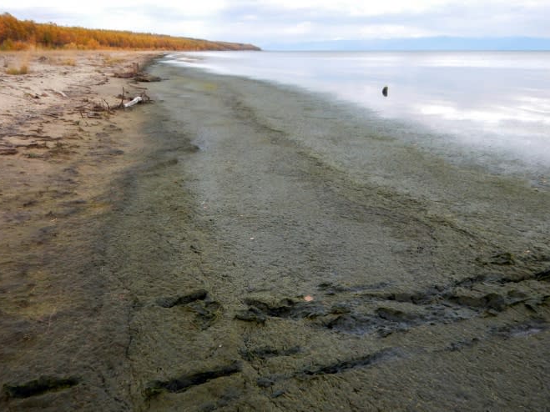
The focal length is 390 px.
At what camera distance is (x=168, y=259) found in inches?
96.9

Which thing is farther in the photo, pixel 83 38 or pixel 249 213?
pixel 83 38

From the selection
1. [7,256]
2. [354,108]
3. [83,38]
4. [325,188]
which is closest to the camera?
[7,256]

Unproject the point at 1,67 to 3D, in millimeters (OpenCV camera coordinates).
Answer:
(-9673, -4909, 13692)

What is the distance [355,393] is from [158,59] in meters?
37.4

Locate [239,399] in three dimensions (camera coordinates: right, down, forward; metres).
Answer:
(-0.14, 0.73, 1.47)

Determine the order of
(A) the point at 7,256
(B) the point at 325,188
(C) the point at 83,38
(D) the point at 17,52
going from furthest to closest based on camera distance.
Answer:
(C) the point at 83,38, (D) the point at 17,52, (B) the point at 325,188, (A) the point at 7,256

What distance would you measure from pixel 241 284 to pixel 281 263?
0.34 meters

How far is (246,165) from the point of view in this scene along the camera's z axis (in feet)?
14.8

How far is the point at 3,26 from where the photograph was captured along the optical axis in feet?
93.4

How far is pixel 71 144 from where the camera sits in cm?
502

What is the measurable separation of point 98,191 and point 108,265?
1.42 meters

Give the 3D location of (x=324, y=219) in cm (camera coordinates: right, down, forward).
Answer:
(39, 11, 309)

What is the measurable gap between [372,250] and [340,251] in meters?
0.21

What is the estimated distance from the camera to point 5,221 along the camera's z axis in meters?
2.86

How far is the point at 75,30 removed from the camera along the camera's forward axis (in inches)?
1956

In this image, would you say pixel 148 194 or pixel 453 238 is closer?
pixel 453 238

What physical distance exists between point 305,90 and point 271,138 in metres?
8.18

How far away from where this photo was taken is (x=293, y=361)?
1.66m

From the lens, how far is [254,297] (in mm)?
2093

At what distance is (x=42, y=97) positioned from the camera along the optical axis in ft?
27.5

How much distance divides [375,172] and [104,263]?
296 centimetres
